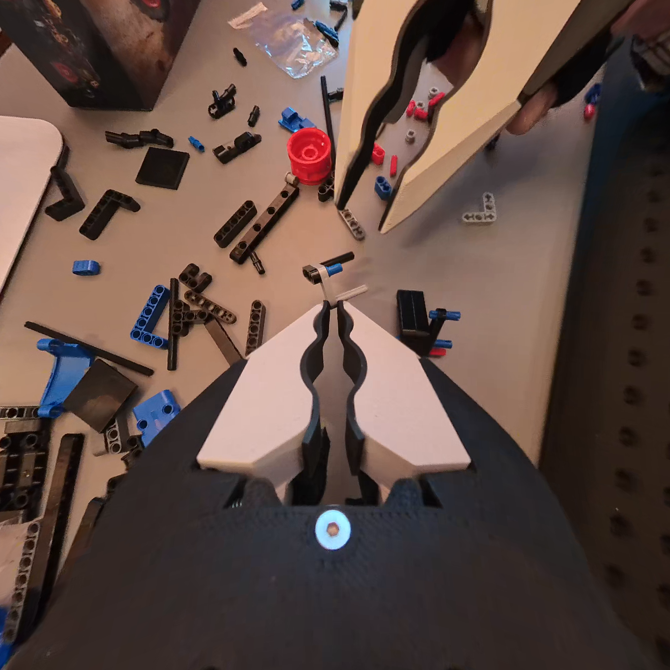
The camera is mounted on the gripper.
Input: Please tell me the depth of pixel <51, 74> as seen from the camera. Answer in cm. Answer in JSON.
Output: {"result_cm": 20.9}
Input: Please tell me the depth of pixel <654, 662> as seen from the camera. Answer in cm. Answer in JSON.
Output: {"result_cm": 12.3}
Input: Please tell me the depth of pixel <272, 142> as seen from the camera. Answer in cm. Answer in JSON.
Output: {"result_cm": 22.0}
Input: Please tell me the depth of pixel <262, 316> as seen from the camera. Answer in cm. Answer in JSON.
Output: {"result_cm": 18.2}
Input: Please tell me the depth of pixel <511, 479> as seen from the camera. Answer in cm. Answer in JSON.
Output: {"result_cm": 6.0}
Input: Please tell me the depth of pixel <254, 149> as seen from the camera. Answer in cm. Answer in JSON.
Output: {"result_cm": 21.9}
